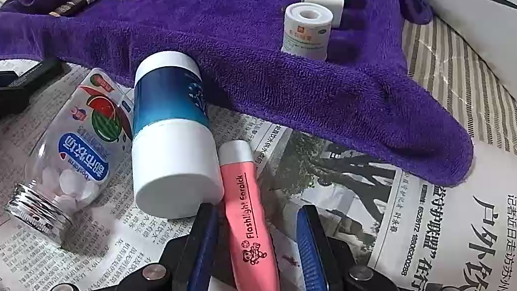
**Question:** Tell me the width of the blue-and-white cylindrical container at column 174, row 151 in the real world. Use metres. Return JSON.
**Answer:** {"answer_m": 0.031}

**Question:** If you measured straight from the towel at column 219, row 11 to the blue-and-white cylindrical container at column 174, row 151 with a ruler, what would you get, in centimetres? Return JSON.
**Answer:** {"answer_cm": 16.1}

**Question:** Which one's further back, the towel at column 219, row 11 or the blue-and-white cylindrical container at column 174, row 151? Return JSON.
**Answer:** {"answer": "towel"}

